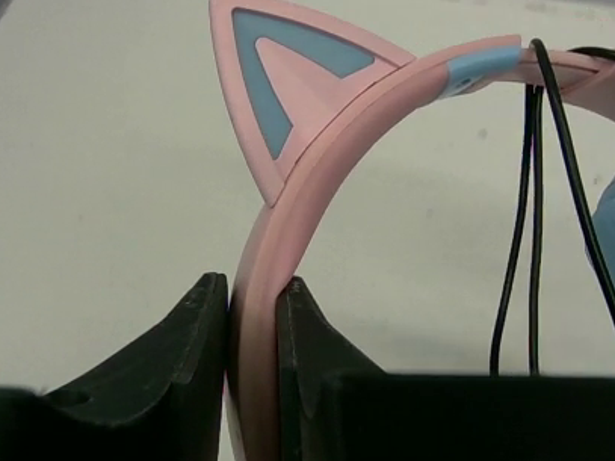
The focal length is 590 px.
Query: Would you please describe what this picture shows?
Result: Black gripper fingers are at a curved pink band with a cat-ear shape and light blue accents, with black cables hanging over it at the right, against a pale plain background.
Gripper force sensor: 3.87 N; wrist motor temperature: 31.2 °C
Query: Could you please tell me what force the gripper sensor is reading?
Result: 3.87 N
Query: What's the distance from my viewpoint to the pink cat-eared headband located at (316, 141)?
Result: 13.7 centimeters
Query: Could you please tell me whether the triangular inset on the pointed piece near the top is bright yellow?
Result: No, it's light blue.
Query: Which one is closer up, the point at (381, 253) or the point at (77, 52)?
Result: the point at (381, 253)
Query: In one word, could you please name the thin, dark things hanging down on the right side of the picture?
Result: Cables
